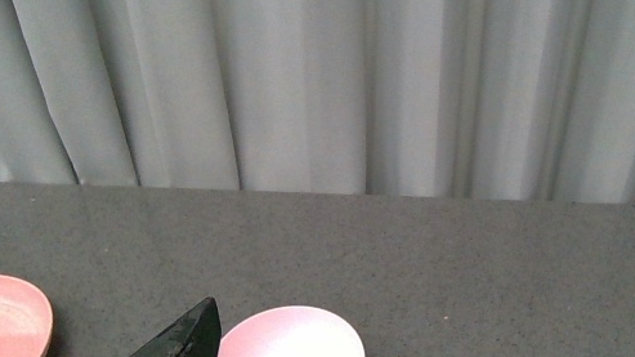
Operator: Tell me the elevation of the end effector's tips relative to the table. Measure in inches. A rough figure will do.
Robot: 11 in
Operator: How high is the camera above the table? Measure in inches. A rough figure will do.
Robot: 14 in
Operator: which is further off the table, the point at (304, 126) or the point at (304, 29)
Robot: The point at (304, 29)
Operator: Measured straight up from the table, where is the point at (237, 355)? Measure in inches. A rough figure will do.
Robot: 1 in
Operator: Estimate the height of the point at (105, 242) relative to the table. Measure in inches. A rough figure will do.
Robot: 0 in
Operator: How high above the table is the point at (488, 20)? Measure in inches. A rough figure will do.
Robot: 9 in
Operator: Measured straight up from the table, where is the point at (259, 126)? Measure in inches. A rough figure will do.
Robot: 4 in
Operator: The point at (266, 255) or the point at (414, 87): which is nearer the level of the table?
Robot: The point at (266, 255)
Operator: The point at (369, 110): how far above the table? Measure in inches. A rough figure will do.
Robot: 4 in
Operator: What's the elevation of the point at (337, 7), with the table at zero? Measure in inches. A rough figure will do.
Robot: 10 in
